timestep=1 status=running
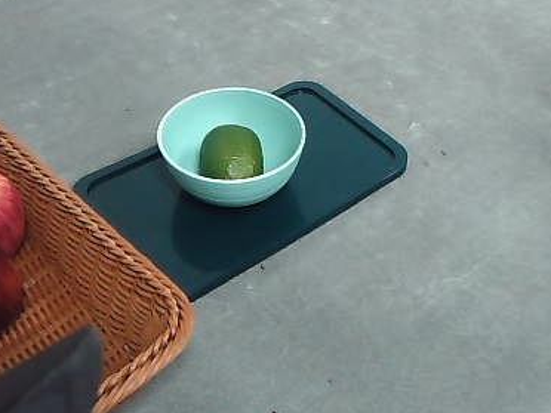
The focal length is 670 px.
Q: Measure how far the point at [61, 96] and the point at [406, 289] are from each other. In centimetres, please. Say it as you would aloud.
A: thirty-nine centimetres
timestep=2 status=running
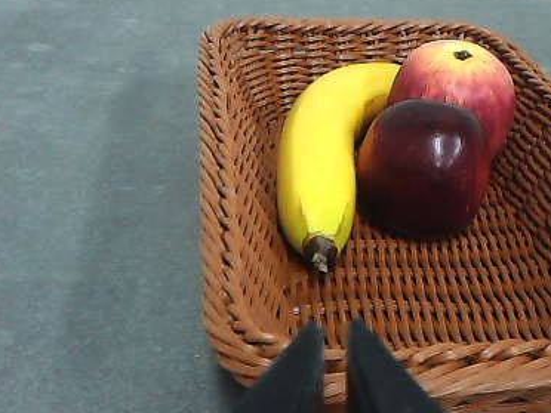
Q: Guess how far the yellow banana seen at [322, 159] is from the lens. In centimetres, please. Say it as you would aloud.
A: thirty-one centimetres
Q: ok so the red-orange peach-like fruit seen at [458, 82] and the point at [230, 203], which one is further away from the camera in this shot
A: the red-orange peach-like fruit seen at [458, 82]
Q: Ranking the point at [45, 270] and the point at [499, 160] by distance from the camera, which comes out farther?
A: the point at [499, 160]
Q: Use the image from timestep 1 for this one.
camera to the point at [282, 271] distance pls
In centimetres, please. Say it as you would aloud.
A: fifty-three centimetres
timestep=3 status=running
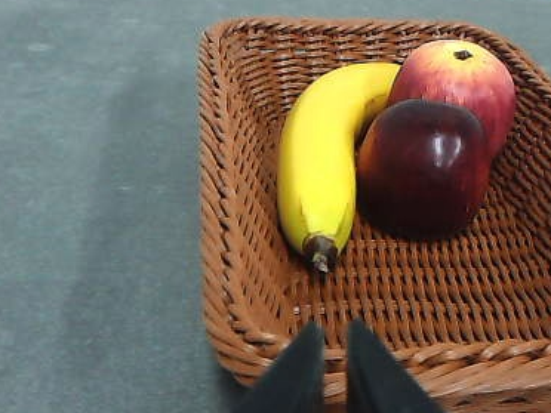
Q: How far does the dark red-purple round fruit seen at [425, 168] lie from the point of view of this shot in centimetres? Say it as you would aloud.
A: thirty centimetres
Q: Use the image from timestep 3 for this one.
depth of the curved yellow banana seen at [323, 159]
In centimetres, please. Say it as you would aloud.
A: thirty-one centimetres
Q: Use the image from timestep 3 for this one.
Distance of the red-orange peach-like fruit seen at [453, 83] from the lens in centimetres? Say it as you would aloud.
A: thirty-three centimetres
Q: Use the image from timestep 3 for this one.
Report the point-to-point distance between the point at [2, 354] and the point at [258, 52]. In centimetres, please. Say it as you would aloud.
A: twenty-two centimetres
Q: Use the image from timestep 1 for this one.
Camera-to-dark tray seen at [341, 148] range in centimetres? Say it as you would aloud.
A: sixty-two centimetres
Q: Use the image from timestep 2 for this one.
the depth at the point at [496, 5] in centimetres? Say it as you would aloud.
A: sixty-seven centimetres
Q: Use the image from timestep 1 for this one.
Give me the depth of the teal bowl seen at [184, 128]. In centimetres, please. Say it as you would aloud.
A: fifty-eight centimetres
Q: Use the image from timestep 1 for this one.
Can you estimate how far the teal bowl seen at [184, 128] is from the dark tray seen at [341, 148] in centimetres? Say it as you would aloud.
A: fifteen centimetres
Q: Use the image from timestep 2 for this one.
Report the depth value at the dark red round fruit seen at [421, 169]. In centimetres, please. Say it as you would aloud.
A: thirty centimetres
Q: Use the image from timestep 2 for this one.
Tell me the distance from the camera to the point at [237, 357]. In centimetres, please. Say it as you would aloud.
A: twenty centimetres
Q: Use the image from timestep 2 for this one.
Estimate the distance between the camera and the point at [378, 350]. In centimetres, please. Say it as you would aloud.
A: eleven centimetres
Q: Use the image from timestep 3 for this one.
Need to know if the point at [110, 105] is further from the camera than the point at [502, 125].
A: yes
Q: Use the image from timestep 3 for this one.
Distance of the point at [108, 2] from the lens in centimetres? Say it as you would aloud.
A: sixty-one centimetres
